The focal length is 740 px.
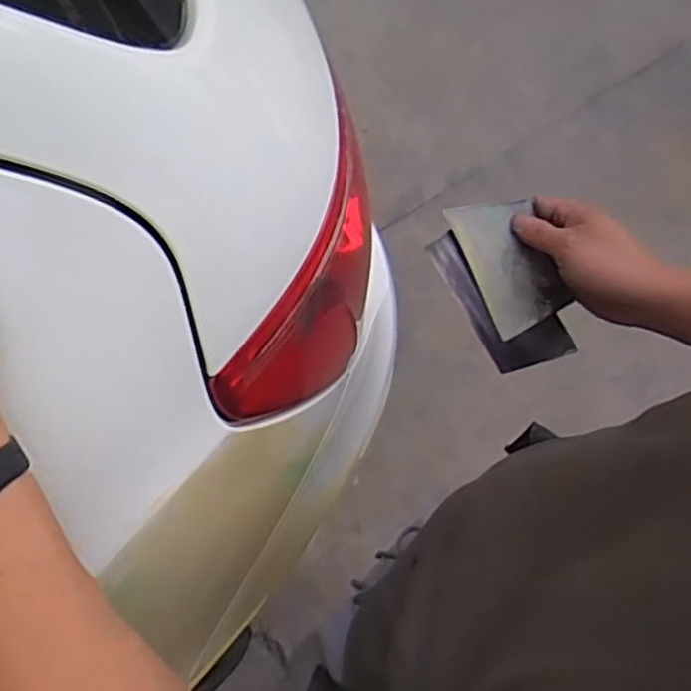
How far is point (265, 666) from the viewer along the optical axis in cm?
135.5

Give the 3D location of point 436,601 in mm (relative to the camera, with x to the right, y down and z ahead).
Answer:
(52, 146, 421)

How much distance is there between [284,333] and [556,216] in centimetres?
24.1

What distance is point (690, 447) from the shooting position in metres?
0.295

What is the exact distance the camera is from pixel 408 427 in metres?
1.477

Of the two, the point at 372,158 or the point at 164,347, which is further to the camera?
the point at 372,158

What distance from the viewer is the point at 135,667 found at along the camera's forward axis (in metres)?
0.345

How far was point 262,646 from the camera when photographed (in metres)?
1.361

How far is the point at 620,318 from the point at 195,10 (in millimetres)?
381

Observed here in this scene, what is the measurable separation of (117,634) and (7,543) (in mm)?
68

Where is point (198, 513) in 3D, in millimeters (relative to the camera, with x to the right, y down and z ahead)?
(-103, 117, 518)

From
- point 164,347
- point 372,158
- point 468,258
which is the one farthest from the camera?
point 372,158

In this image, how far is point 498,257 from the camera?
607 millimetres

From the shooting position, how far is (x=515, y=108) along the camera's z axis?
184.6 centimetres

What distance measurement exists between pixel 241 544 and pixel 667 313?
0.384 meters

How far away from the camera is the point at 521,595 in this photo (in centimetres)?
32.4

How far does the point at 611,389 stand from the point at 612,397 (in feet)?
0.055

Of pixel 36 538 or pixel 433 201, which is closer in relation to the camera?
pixel 36 538

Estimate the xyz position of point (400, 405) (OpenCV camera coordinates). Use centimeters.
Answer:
(11.1, 12.1, 148.5)

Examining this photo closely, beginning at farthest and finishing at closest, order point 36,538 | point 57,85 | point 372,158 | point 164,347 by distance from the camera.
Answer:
point 372,158 > point 164,347 > point 57,85 > point 36,538

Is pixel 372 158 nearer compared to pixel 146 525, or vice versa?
pixel 146 525

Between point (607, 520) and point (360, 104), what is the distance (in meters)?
1.530

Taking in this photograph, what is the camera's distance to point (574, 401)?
4.989ft
